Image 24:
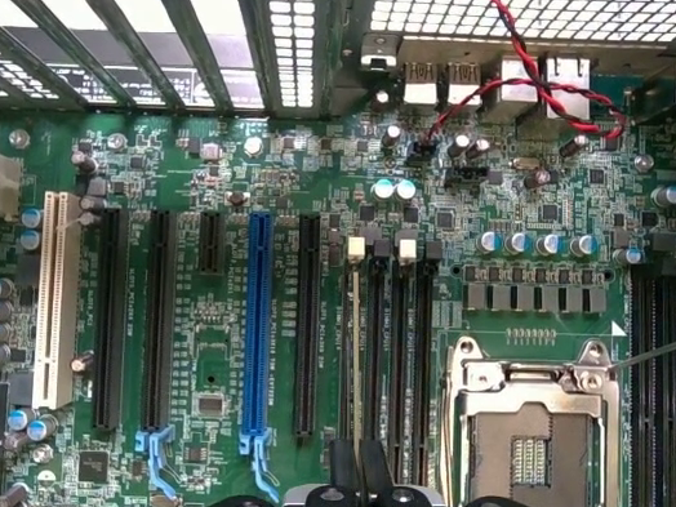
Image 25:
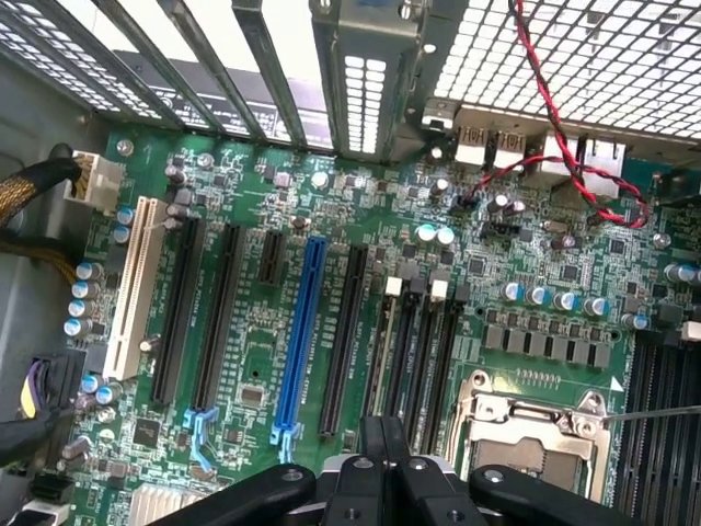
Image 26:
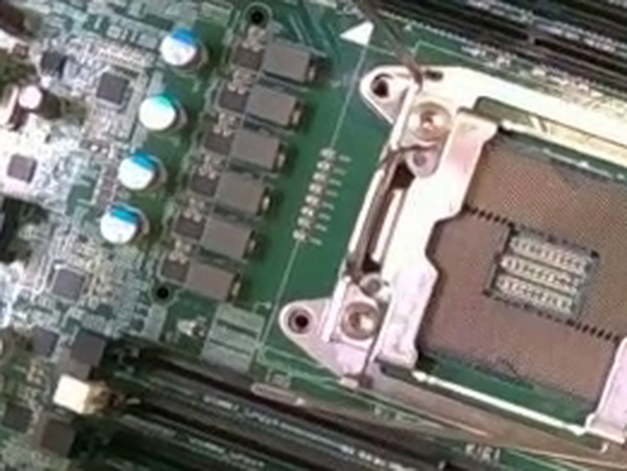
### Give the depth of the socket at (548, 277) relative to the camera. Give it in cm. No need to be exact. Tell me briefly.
About 21 centimeters from the camera.

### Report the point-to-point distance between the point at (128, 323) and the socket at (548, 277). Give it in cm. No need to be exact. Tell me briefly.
About 10 centimeters apart.

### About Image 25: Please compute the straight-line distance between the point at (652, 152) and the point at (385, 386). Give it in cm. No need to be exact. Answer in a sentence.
That's roughly 16 centimeters.

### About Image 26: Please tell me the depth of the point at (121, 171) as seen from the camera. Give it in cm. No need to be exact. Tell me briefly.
Close to 21 centimeters.

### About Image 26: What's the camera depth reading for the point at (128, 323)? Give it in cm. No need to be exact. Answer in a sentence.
Its depth is about 22 centimeters.

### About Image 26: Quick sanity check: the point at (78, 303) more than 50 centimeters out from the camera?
no

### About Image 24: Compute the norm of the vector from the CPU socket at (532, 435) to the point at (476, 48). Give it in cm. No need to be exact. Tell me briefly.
Looks like 16 centimeters.

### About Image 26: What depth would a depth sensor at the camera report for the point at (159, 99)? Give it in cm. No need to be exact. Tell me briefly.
21 centimeters.

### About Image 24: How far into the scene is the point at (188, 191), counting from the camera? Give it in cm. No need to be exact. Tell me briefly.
Close to 22 centimeters.

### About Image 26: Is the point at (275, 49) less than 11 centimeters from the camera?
no

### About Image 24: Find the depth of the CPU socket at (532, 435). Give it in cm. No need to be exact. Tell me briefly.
21 centimeters or so.

